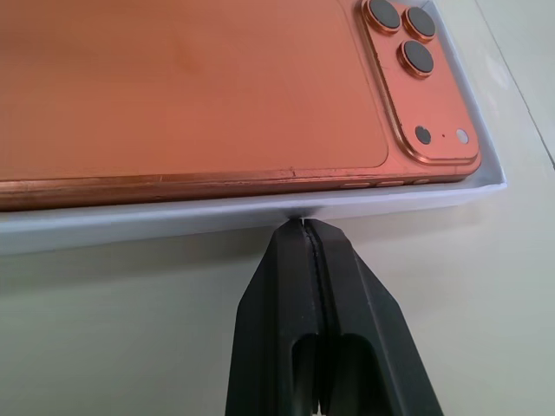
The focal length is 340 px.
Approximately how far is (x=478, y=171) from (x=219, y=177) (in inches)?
4.45

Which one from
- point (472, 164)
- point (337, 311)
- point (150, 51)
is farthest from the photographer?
point (472, 164)

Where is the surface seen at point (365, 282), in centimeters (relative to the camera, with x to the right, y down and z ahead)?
(1.8, 1.5, 6.7)

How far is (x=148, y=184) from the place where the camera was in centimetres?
7.0

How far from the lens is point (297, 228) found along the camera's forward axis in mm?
80

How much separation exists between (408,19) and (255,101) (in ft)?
0.284

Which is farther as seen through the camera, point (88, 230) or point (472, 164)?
point (472, 164)

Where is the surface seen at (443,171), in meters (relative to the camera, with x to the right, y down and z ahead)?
(0.059, -0.012, 0.117)

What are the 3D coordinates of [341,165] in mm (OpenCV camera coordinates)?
(19, -11, 95)

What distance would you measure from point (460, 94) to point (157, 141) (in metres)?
0.121

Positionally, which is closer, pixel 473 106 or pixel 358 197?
pixel 358 197

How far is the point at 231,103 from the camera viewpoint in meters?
0.088

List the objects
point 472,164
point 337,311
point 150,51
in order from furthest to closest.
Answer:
point 472,164
point 150,51
point 337,311

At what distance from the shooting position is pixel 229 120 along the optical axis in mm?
86

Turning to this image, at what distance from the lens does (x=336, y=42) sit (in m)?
0.116

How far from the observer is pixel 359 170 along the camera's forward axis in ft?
0.320

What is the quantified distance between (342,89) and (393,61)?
0.031 m

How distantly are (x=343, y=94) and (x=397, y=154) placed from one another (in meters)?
0.026

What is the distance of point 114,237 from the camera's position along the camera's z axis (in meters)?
0.079

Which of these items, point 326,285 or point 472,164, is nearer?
point 326,285

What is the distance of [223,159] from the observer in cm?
8.0

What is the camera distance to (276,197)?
87 mm
